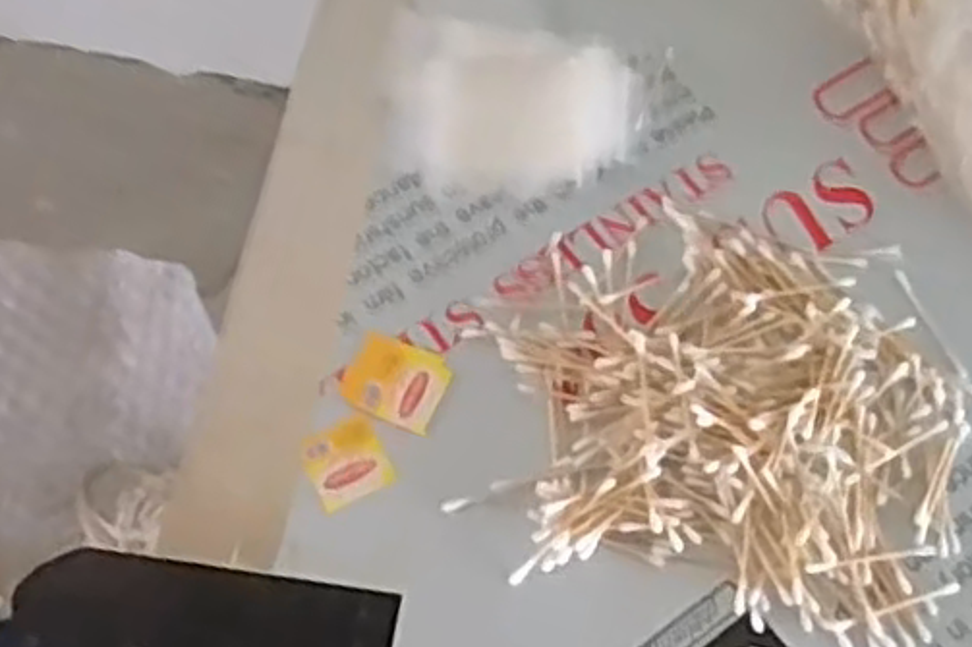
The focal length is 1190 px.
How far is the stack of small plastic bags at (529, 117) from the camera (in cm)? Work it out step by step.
Opposite edges: (390, 104), (640, 104)
True size ≈ 15.1 cm
Size in pixels = 640 − 390 = 250 px
Depth = focal length × true size / size in pixels = 1190 × 15.1 / 250 = 71.9 cm
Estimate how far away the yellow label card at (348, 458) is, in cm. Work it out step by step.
Opposite edges: (307, 480), (383, 443)
True size ≈ 4.3 cm
Size in pixels = √((383 − 307)² + (480 − 443)²) = 85 px
Depth = focal length × true size / size in pixels = 1190 × 4.3 / 85 = 60.2 cm
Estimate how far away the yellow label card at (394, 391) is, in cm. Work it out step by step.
Opposite edges: (344, 366), (440, 405)
True size ≈ 5.5 cm
Size in pixels = √((440 − 344)² + (405 − 366)²) = 104 px
Depth = focal length × true size / size in pixels = 1190 × 5.5 / 104 = 62.9 cm
